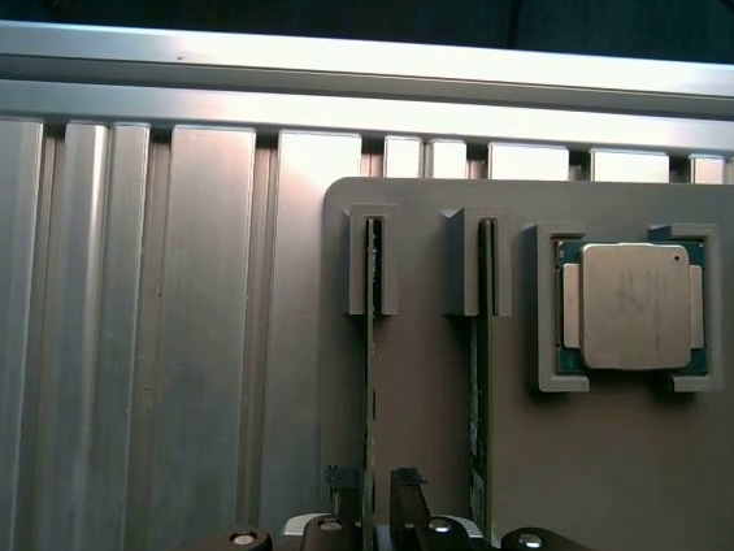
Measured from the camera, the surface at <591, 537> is 18.3 cm away.
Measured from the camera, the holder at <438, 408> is 18.2 cm away.
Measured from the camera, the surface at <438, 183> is 18.9 cm away.
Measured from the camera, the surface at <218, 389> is 18.5 cm away.
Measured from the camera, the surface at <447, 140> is 19.7 cm away.
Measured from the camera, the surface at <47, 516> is 17.8 cm away.
